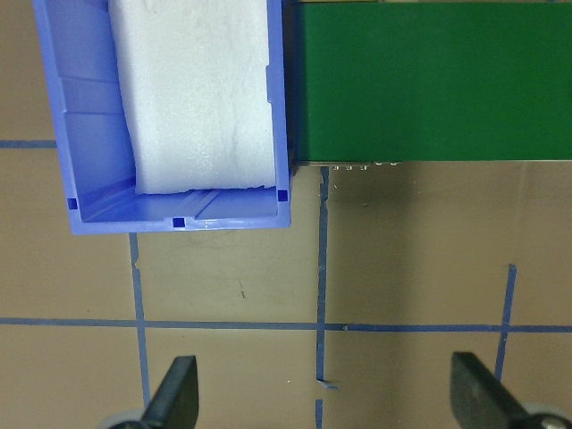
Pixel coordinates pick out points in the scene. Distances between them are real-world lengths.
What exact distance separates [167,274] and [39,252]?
16.7cm

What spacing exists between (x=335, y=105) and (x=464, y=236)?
0.787 feet

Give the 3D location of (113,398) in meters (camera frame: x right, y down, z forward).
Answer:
(-0.246, 0.257, 0.584)

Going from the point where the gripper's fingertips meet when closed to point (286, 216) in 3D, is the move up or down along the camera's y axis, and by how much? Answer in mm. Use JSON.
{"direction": "up", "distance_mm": 57}

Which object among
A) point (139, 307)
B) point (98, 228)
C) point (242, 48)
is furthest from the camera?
point (139, 307)

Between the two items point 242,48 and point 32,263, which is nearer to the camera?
point 242,48

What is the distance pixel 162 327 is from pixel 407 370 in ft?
1.10

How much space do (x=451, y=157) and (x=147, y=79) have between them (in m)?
0.33

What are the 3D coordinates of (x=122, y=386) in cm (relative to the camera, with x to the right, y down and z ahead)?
(-23.2, 23.8, 57.9)

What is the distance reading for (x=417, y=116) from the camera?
412mm

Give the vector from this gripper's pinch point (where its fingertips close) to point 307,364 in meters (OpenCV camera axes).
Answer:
(0.013, 0.143, 0.402)

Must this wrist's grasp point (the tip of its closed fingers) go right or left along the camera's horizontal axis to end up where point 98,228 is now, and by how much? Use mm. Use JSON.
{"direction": "left", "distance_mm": 185}

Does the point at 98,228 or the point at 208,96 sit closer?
the point at 98,228

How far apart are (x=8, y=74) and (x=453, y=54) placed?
19.45 inches

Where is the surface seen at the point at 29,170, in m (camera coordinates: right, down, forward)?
(-0.319, -0.057, 0.509)

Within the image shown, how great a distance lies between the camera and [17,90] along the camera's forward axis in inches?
19.16

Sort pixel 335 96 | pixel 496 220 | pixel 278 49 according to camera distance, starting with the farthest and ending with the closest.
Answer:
pixel 496 220 → pixel 335 96 → pixel 278 49

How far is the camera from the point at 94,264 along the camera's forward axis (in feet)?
1.76

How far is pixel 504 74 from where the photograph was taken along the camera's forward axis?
0.40m

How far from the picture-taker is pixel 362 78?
0.41m

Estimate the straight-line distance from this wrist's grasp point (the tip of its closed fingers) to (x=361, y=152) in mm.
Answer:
295

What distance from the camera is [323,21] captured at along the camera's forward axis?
1.289ft

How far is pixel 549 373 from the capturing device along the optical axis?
556 mm

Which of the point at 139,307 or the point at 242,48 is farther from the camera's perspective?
the point at 139,307

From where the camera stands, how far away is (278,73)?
1.113 ft

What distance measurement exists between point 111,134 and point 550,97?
17.52 inches

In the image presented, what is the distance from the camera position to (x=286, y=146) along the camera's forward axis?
356mm
